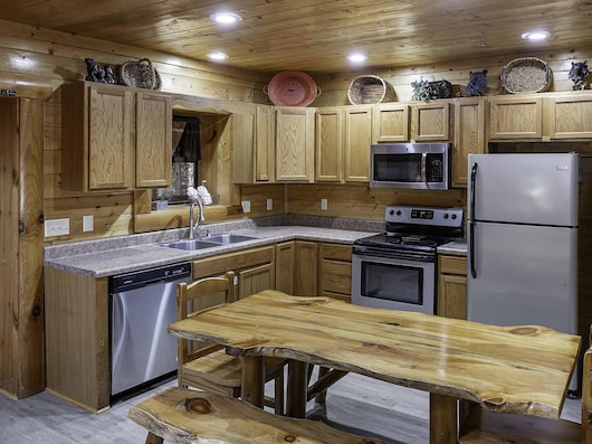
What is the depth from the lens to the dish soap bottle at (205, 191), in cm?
481.2
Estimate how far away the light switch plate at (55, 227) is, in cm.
386.3
